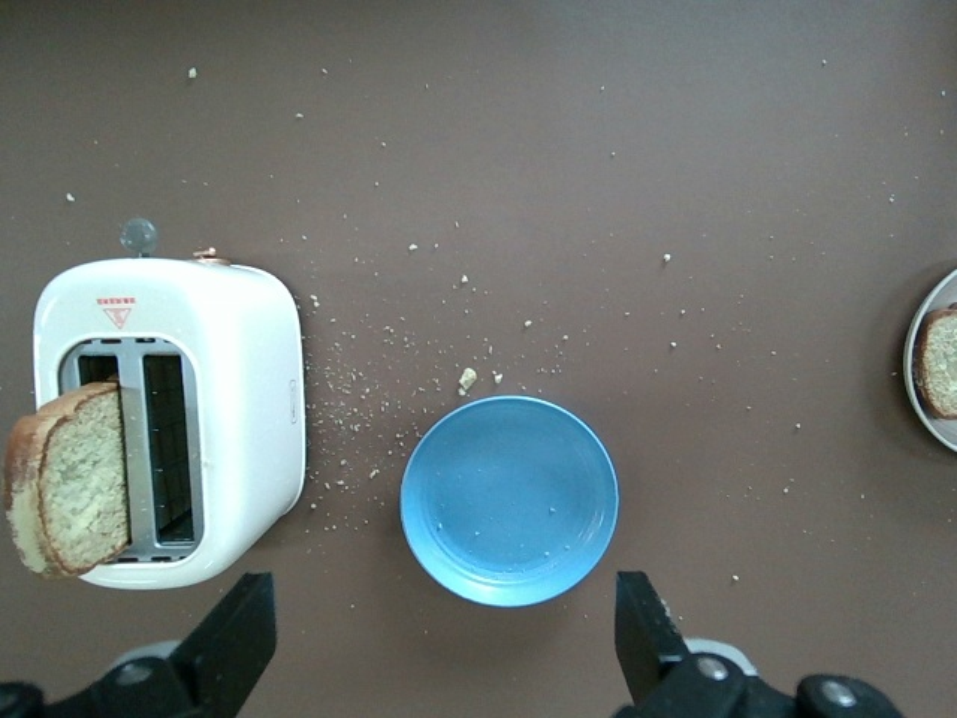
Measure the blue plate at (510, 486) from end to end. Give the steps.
Physical span ≈ 19.7 cm
Endpoints: (433, 577), (585, 425)
Span in the image = sqrt((585 - 433)^2 + (577 - 425)^2) = 215 px
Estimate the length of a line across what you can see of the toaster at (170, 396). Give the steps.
Physical span ≈ 21.4 cm
Endpoints: (159, 259), (186, 584)
Span in the image = sqrt((186 - 159)^2 + (584 - 259)^2) = 326 px
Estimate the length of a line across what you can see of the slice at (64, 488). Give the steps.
Physical span ≈ 10.2 cm
Endpoints: (59, 397), (70, 574)
Span in the image = sqrt((70 - 59)^2 + (574 - 397)^2) = 177 px
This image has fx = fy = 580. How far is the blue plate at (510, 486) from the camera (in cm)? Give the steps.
Depth = focal length * physical span / span in the image = 580 * 19.7 / 215 = 53.1 cm
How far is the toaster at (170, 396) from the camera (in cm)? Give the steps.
Depth = focal length * physical span / span in the image = 580 * 21.4 / 326 = 38.1 cm
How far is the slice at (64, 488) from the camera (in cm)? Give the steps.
Depth = focal length * physical span / span in the image = 580 * 10.2 / 177 = 33.4 cm
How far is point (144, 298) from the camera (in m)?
0.361
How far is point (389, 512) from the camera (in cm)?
54.7
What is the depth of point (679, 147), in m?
0.517
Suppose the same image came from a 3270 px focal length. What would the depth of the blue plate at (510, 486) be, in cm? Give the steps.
Depth = focal length * physical span / span in the image = 3270 * 19.7 / 215 = 299.6 cm
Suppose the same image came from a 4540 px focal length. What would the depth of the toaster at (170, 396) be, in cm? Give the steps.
Depth = focal length * physical span / span in the image = 4540 * 21.4 / 326 = 298.0 cm
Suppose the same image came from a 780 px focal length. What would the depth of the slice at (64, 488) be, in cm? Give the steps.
Depth = focal length * physical span / span in the image = 780 * 10.2 / 177 = 44.9 cm
